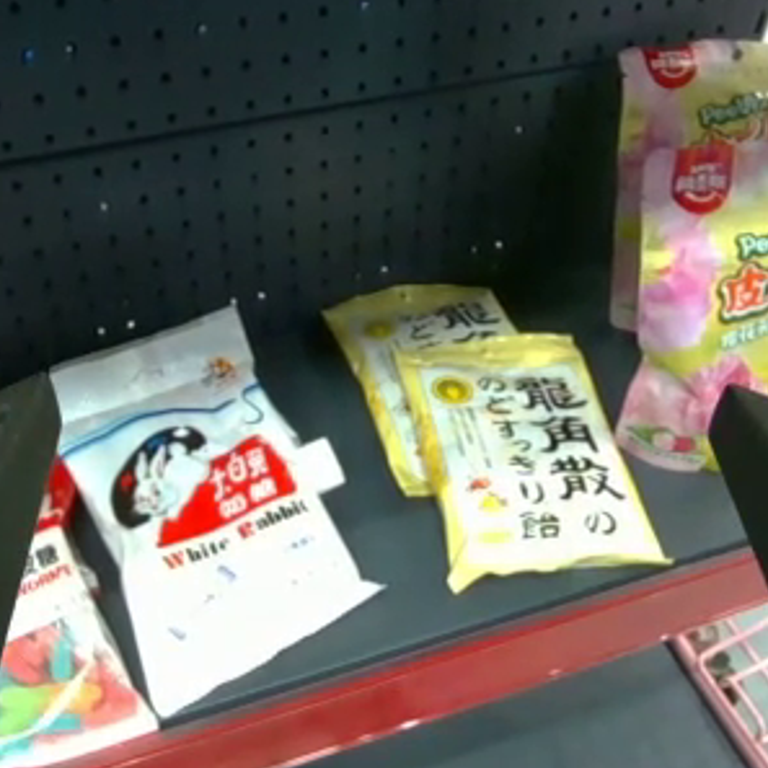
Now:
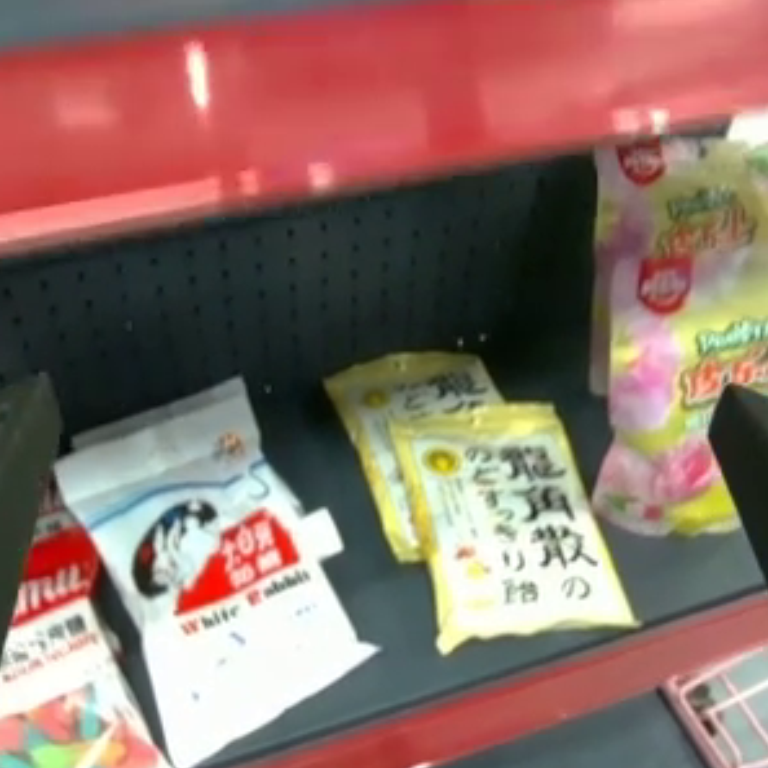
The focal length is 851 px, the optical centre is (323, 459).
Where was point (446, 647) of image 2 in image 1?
[458, 585]
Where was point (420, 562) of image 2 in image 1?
[429, 496]
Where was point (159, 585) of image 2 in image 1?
[140, 515]
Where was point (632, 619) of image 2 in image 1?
[663, 556]
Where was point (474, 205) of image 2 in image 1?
[487, 114]
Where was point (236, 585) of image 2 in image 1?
[226, 516]
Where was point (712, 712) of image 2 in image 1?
[733, 679]
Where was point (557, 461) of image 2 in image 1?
[577, 392]
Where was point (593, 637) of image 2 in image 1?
[621, 575]
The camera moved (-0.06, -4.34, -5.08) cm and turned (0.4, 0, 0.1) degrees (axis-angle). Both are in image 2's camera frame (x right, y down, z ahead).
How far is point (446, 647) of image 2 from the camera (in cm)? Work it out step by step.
Match in image 1: (458, 585)
Lens distortion: small
Corrected for the turn = (458, 585) rotated by (-0.4, 0, -0.1) degrees = (458, 591)
Disparity in y = 591 − 647 = -56 px
Pixels from centre = 591 − 459 = 132 px
Depth = (focal length × move down − pixels from centre × move ahead) / disparity = (851 × (-4.34) − 132 × (-5.08)) / (-56) = (-3693.34 − (-670.56)) / (-56) = -3022.78 / (-56) = 54.0 cm
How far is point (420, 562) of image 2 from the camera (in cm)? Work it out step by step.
Match in image 1: (429, 496)
Lens distortion: small
Corrected for the turn = (429, 496) rotated by (-0.4, 0, -0.1) degrees = (429, 502)
Disparity in y = 502 − 562 = -60 px
Pixels from centre = 502 − 459 = 43 px
Depth = (focal length × move down − pixels from centre × move ahead) / disparity = (851 × (-4.34) − 43 × (-5.08)) / (-60) = (-3693.34 − (-218.44)) / (-60) = -3474.9 / (-60) = 57.9 cm
